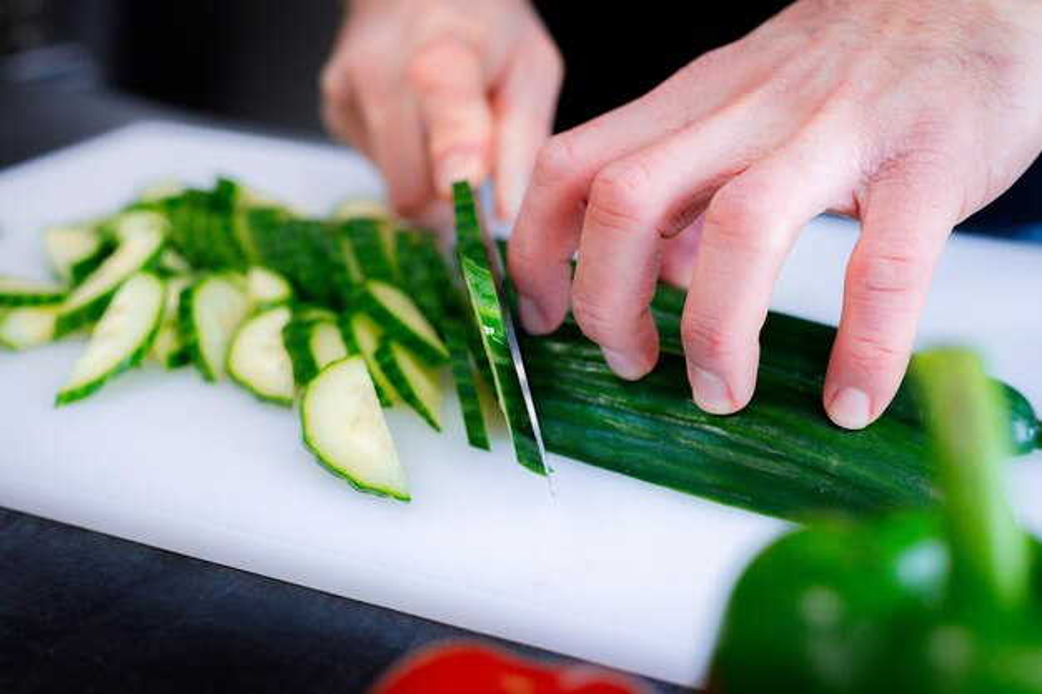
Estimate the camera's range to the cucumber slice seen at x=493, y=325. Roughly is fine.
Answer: Approximately 299 millimeters.
